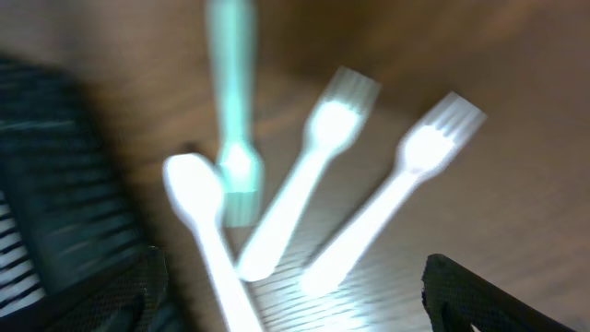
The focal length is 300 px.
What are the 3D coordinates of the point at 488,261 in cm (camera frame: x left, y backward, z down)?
(-12.8, -19.4, 6.3)

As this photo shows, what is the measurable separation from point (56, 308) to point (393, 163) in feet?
0.596

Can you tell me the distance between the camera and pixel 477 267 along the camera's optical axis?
0.195 m

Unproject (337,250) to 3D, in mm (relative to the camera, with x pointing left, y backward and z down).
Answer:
(-32, -210, 60)

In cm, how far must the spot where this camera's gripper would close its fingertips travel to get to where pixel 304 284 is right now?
13.2

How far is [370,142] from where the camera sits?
0.657 feet

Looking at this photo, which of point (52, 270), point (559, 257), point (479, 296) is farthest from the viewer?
point (559, 257)

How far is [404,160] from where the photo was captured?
197 millimetres

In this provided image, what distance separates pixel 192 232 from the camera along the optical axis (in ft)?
0.749

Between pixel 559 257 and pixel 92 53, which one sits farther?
pixel 92 53

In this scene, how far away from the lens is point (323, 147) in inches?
8.08

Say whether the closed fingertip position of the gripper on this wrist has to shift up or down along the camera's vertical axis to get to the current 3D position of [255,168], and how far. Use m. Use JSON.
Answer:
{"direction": "up", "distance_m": 0.032}

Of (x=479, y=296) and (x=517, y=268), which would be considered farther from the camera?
(x=517, y=268)

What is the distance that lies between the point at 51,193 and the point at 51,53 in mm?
135

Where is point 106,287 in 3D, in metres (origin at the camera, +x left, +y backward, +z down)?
(0.045, -0.072, 0.030)

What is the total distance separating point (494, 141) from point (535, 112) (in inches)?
1.12

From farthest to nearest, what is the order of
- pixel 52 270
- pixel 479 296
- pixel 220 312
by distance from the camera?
pixel 220 312 > pixel 52 270 > pixel 479 296

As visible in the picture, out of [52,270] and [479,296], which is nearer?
[479,296]

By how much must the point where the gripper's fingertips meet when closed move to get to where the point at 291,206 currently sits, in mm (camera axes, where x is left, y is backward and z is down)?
(0, -118, -6)

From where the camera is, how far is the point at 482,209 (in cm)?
19.2

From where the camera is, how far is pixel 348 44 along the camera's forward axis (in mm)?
197

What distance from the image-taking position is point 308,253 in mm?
214

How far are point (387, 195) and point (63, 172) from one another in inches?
8.23

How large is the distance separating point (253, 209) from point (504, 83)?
0.184 metres

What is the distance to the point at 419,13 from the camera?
0.188 m

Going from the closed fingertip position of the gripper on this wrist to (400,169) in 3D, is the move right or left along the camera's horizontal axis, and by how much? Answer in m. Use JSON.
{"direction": "right", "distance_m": 0.072}
